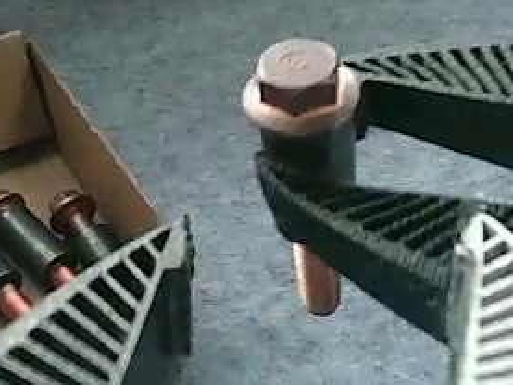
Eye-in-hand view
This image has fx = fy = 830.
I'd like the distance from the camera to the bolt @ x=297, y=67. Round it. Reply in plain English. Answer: Looking through the camera, the bolt @ x=297, y=67 is about 15 centimeters away.
